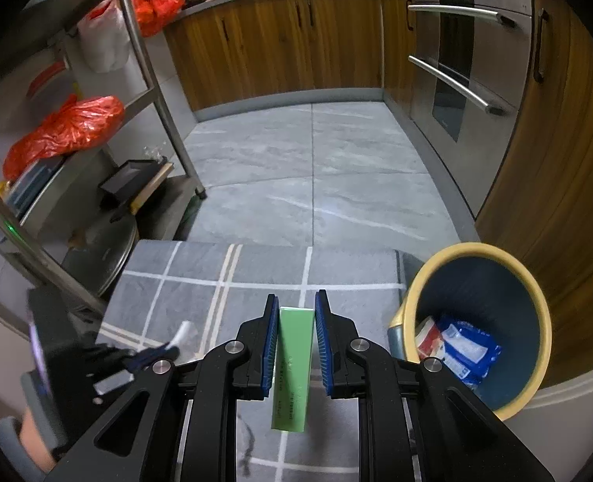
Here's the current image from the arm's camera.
distance to the spot at pixel <379, 123> minus distance to the spot at pixel <261, 302> (metres)	0.730
spatial distance the spot at pixel <279, 199> to the spot at pixel <97, 305> (metres)	0.627
farther from viewpoint the spot at pixel <218, 123> vs the spot at pixel <177, 421>	spot at pixel <218, 123>
the spot at pixel <279, 263> or the spot at pixel <279, 199> nearer camera	spot at pixel <279, 263>
the spot at pixel <97, 305> camera depth (metres)	0.352
